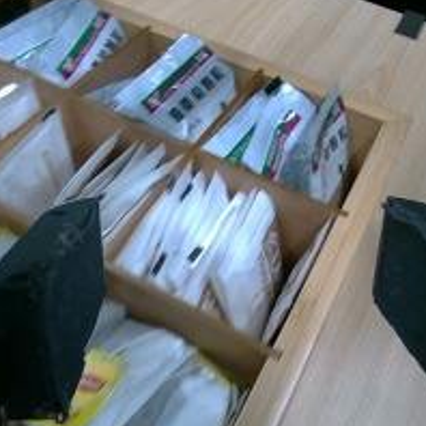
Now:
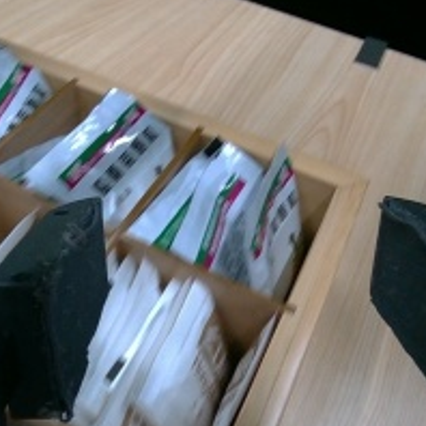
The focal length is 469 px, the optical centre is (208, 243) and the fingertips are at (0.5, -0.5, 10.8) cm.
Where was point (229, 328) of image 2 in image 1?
[286, 236]
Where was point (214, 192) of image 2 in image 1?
[273, 124]
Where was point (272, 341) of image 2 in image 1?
[325, 244]
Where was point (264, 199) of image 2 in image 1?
[320, 127]
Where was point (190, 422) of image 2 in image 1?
[252, 312]
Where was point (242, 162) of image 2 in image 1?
[298, 101]
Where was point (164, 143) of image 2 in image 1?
[228, 83]
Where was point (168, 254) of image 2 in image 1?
[238, 167]
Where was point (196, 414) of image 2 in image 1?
[257, 306]
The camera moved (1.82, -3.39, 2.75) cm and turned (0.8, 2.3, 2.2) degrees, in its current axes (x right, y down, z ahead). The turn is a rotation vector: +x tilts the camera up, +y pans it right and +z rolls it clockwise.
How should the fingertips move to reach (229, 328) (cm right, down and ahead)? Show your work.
In image 1: (286, 236)
Lens distortion: small
With the camera's turn undone = (286, 236) rotated by (-0.8, -2.3, -2.2) degrees = (267, 240)
Shift in y = 240 − 328 = -88 px
Pixels from centre = 240 − 243 = -3 px
Depth = (focal length × move down − pixels from centre × move ahead) / shift = (469 × (-3.39) − (-3) × 2.75) / (-88) = (-1589.91 − (-8.25)) / (-88) = -1581.66 / (-88) = 18.0 cm
Right of the camera = (x − centre x) × depth / focal length = (229 − 208) × 18.0 / 469 = 0.8 cm
Down from the camera = (y − centre y) × depth / focal length = (328 − 243) × 18.0 / 469 = 3.3 cm
From the fingertips = (right, down, depth) − fingertips = (0.8, 3.3, 18.0) − (0.5, -0.5, 10.8) = (0.3, 3.8, 7.2) cm
Would the fingertips close on that exact spot? no
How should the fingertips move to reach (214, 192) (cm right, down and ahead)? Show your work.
In image 1: (273, 124)
Lens distortion: small
With the camera's turn undone = (273, 124) rotated by (-0.8, -2.3, -2.2) degrees = (249, 129)
Shift in y = 129 − 192 = -63 px
Pixels from centre = 129 − 243 = -114 px
Depth = (focal length × move down − pixels from centre × move ahead) / shift = (469 × (-3.39) − (-114) × 2.75) / (-63) = (-1589.91 − (-313.5)) / (-63) = -1276.41 / (-63) = 20.3 cm
Right of the camera = (x − centre x) × depth / focal length = (214 − 208) × 20.3 / 469 = 0.3 cm
Down from the camera = (y − centre y) × depth / focal length = (192 − 243) × 20.3 / 469 = -2.2 cm
From the fingertips = (right, down, depth) − fingertips = (0.3, -2.2, 20.3) − (0.5, -0.5, 10.8) = (-0.2, -1.7, 9.5) cm
Would the fingertips close on that exact spot? no
